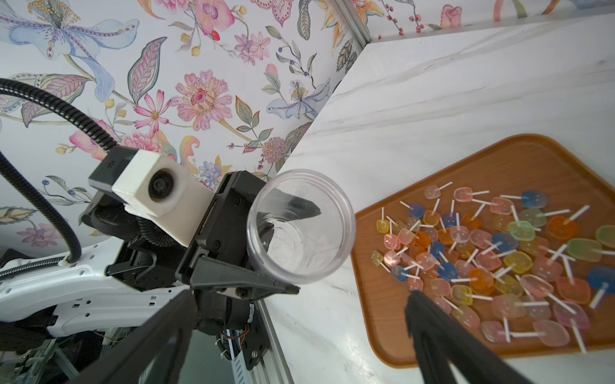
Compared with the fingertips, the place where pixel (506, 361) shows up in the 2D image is lower.
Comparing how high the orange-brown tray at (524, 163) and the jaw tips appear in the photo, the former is higher.
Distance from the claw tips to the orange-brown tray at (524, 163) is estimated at 35.9 centimeters.
